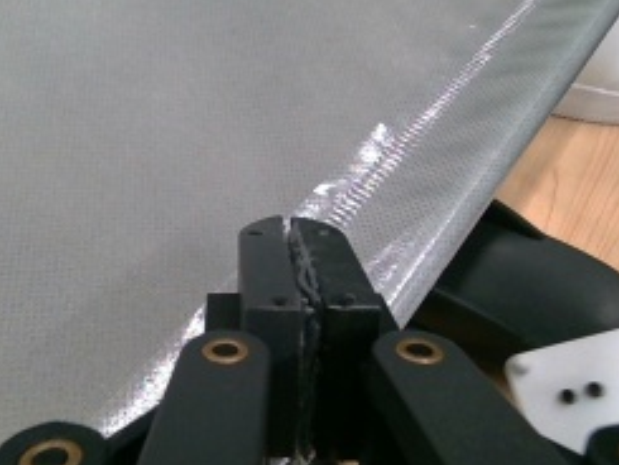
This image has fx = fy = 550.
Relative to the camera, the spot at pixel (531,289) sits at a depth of 32 centimetres.
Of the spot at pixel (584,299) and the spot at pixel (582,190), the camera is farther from the spot at pixel (582,190).
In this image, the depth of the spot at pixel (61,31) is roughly 19 centimetres.
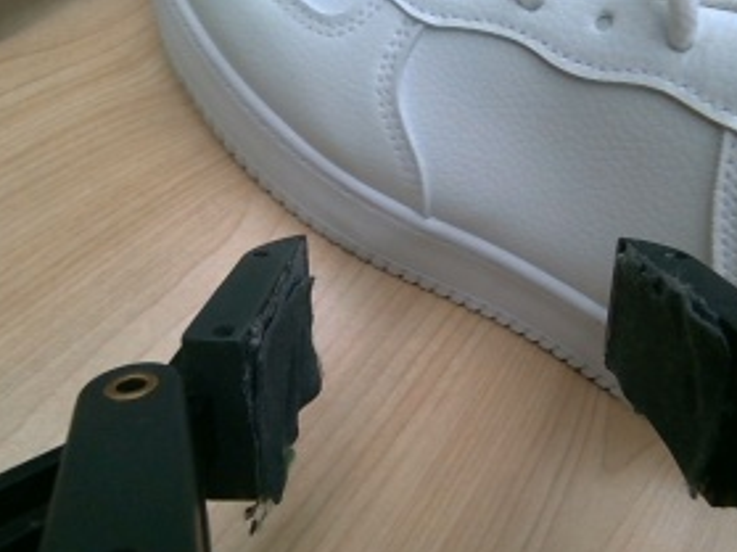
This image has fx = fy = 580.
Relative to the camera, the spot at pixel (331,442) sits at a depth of 15 centimetres.
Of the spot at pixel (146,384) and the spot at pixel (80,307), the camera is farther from the spot at pixel (80,307).
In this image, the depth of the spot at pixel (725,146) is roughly 10 centimetres.
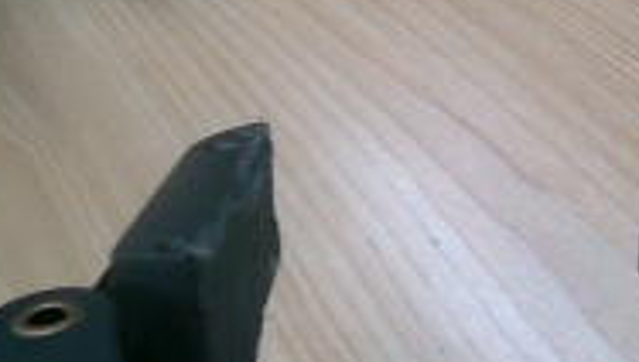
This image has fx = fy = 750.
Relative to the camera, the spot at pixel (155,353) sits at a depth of 7 centimetres.
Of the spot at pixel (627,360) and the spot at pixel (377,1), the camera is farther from the spot at pixel (377,1).
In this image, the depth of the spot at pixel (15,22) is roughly 31 centimetres.
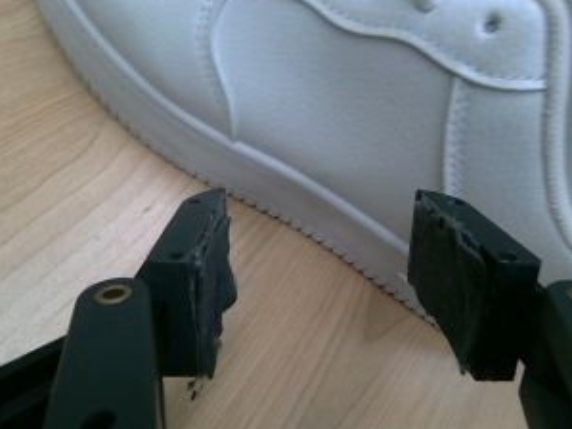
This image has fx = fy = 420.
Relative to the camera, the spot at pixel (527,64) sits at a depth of 9 centimetres.
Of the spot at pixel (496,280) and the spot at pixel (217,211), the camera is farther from the spot at pixel (217,211).
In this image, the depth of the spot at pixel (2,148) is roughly 14 centimetres.
